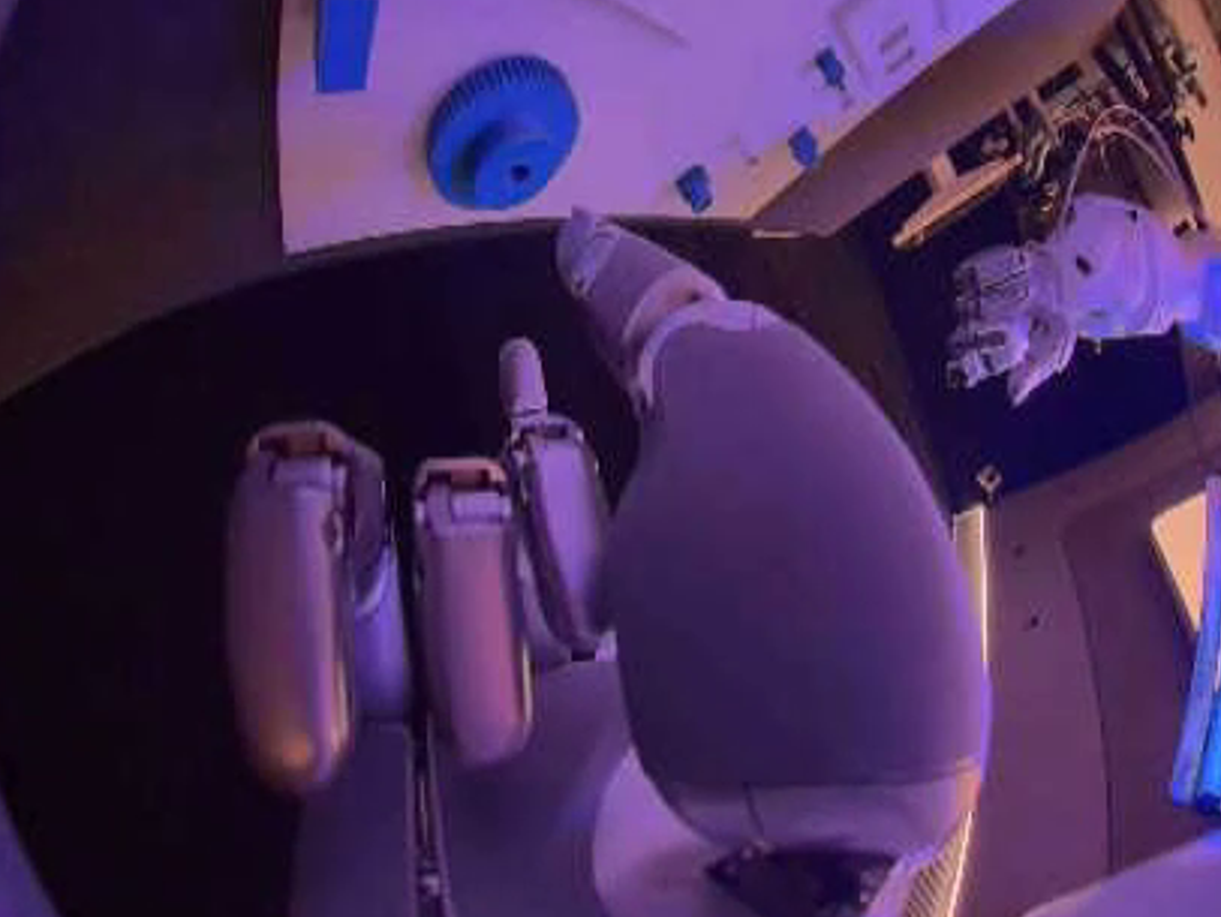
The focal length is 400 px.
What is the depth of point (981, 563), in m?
1.684
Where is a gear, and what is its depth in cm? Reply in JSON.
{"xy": [503, 130], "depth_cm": 12.0}
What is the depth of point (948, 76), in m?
0.250
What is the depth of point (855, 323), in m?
1.649
